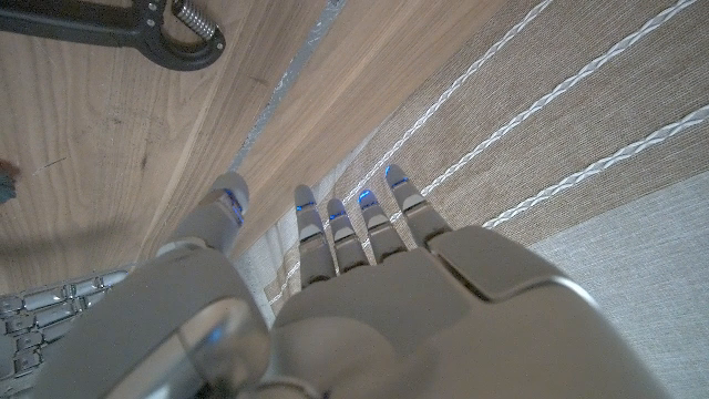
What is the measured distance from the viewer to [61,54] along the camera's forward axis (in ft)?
0.574

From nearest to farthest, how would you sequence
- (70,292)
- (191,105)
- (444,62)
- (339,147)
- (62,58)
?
1. (62,58)
2. (191,105)
3. (70,292)
4. (444,62)
5. (339,147)

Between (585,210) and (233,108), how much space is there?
46.2 cm

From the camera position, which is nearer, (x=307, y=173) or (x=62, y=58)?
(x=62, y=58)

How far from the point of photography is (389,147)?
50.0cm

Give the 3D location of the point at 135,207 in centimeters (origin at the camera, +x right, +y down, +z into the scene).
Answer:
(-31.5, 0.3, 36.6)

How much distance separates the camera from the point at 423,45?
13.98 inches

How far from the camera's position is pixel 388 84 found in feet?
1.306

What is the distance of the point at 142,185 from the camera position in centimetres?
33.1

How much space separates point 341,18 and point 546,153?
31.4 cm

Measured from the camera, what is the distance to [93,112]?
0.720 feet

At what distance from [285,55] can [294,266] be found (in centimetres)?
58.8

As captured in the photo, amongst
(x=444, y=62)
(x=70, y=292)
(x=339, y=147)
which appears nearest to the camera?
(x=70, y=292)

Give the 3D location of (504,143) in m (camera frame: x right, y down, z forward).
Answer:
(0.233, -0.085, 0.372)

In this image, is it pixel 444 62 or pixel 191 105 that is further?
pixel 444 62

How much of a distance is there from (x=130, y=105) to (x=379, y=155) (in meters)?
0.392

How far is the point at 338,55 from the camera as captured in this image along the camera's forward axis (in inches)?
11.68

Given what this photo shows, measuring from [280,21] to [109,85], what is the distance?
0.153 m

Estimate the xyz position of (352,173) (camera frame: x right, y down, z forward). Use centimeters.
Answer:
(0.9, -6.7, 56.7)

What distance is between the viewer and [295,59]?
271 mm

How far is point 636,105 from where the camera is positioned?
0.934 feet

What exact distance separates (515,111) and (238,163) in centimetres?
42.1

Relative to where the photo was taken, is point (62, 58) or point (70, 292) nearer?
point (62, 58)
